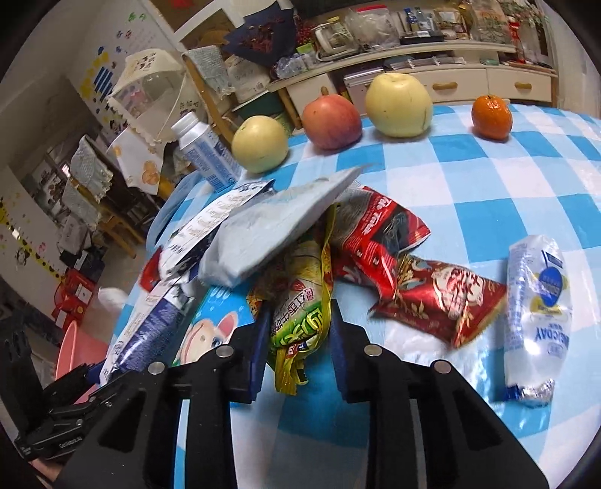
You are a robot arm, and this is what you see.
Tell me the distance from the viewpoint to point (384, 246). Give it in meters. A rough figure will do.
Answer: 0.12 m
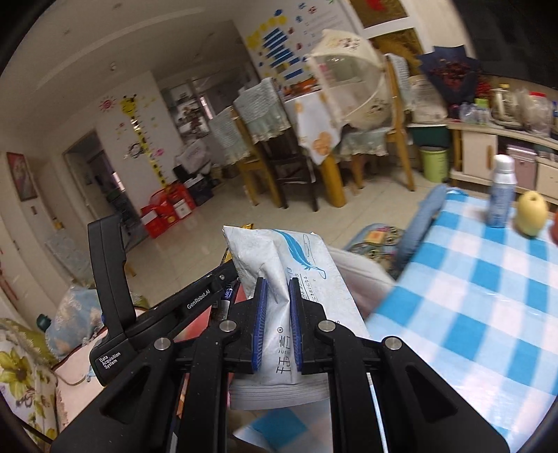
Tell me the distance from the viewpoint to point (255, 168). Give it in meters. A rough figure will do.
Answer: 1.75 m
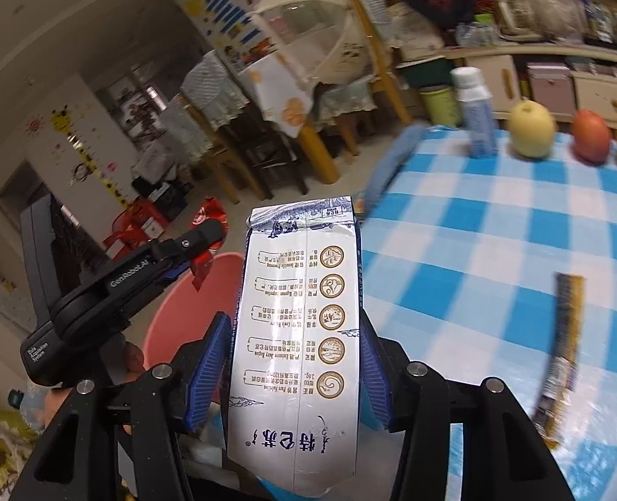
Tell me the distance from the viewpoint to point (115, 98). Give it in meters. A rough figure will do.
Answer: 2.85 m
